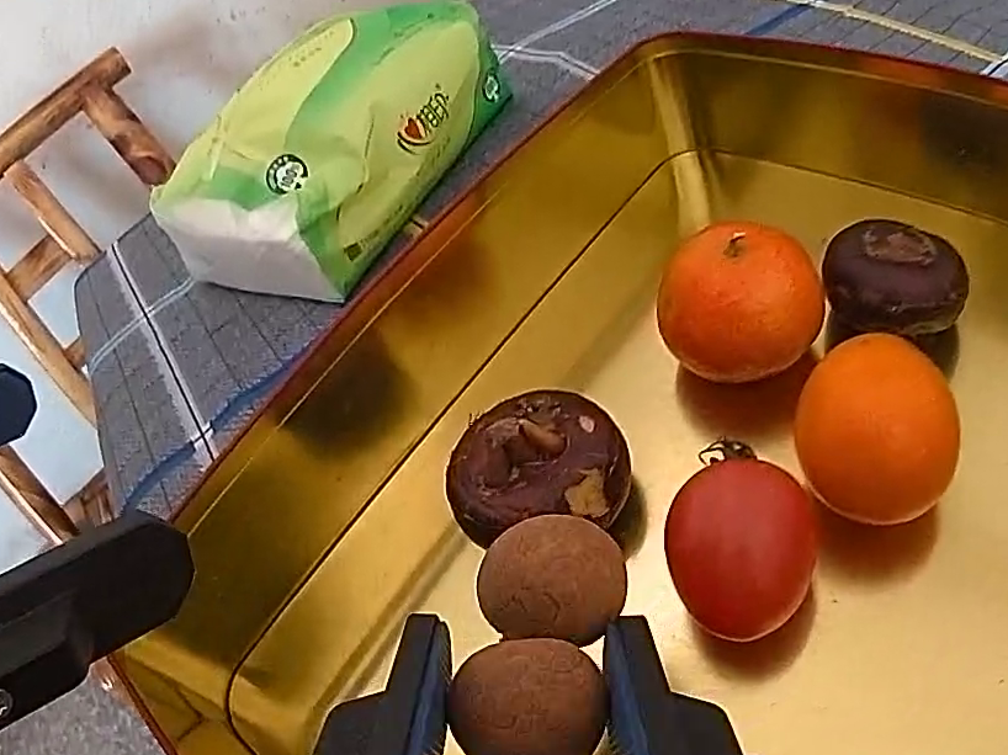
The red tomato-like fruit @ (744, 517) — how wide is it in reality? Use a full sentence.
To grasp the red tomato-like fruit @ (744, 517), the gripper must open about 1 inch.
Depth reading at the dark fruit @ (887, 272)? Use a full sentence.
The camera sees the dark fruit @ (887, 272) at a depth of 6 inches.
